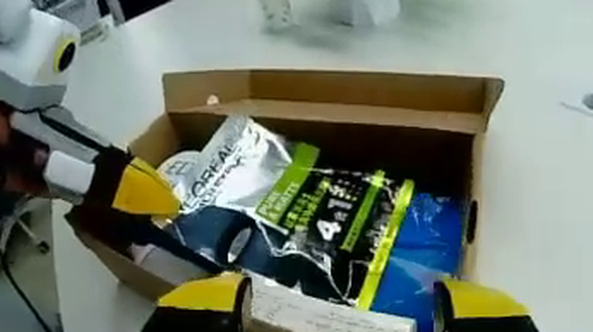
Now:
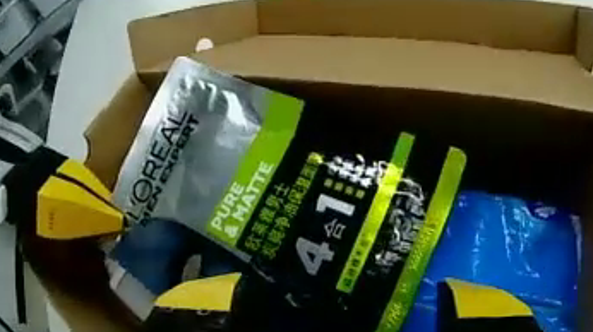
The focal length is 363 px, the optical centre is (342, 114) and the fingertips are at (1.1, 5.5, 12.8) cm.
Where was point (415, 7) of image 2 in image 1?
[369, 81]
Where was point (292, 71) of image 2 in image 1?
[286, 113]
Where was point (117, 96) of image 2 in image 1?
[152, 126]
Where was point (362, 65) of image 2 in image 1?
[330, 113]
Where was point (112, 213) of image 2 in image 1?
[173, 200]
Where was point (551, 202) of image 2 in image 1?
[446, 192]
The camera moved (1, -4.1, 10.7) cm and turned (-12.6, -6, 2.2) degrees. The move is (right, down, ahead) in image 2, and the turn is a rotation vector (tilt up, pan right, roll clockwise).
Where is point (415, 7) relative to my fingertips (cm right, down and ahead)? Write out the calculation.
In image 1: (369, 81)
Lens distortion: too large to triangulate
Depth ≈ 27.7 cm
Right of the camera ≈ 5.9 cm
Down from the camera ≈ -8.5 cm
From the fingertips = (right, down, depth) − fingertips = (5.9, -8.5, 27.7) − (1.1, 5.5, 12.8) = (4.8, -14.0, 14.9) cm
Would the fingertips close on that exact spot? no
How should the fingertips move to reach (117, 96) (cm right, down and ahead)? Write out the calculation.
In image 1: (152, 126)
Lens distortion: too large to triangulate
Depth ≈ 21.9 cm
Right of the camera ≈ -15.8 cm
Down from the camera ≈ -1.2 cm
From the fingertips = (right, down, depth) − fingertips = (-15.8, -1.2, 21.9) − (1.1, 5.5, 12.8) = (-16.9, -6.7, 9.1) cm
Would the fingertips close on that exact spot? no
